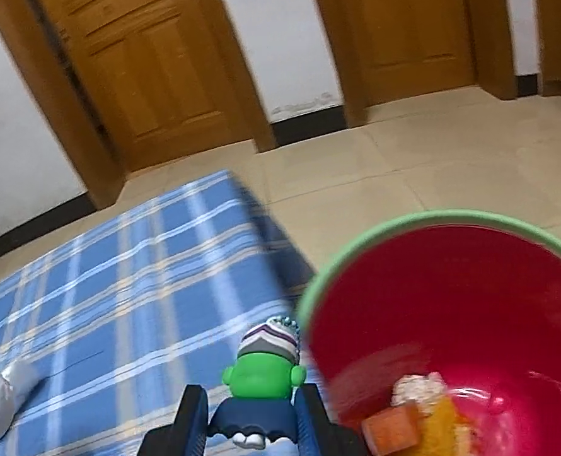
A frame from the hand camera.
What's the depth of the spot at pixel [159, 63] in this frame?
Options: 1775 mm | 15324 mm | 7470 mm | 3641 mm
1775 mm
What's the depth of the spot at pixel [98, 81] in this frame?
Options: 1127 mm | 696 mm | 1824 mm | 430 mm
1824 mm
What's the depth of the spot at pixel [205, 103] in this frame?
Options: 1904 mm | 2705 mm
1904 mm
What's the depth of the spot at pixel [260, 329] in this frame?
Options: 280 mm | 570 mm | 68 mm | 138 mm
138 mm
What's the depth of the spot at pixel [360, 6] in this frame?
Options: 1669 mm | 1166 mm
1669 mm
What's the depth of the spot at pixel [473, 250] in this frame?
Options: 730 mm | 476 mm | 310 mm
310 mm
